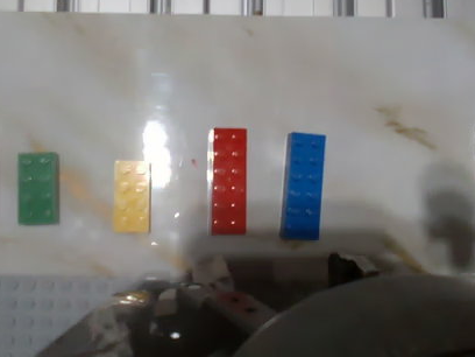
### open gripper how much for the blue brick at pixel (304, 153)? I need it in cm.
1.7 centimeters.

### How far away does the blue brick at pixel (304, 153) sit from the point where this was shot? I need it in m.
0.243 meters.

